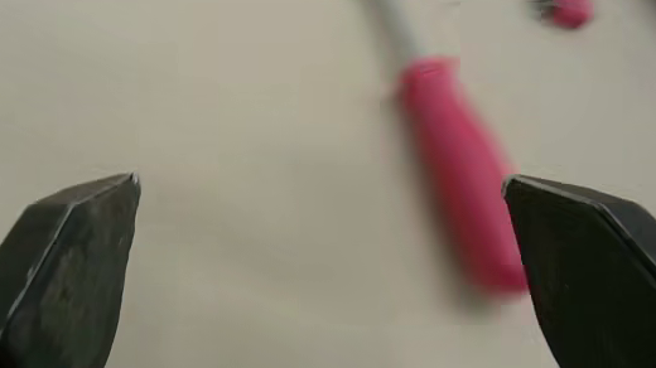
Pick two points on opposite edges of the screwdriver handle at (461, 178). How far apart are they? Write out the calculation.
Real size ~ 2.2 cm
Endpoints: (435, 189), (503, 162)
Size in the image = sqrt((503 - 435)**2 + (189 - 162)**2) = 73 px
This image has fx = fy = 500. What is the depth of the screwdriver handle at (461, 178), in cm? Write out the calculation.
Depth = focal length * real size / size in the image = 500 * 2.2 / 73 = 15.1 cm
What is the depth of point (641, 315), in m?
0.060
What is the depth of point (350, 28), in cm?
19.5
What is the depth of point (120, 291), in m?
0.087
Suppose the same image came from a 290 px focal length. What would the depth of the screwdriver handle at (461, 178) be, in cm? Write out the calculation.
Depth = focal length * real size / size in the image = 290 * 2.2 / 73 = 8.7 cm
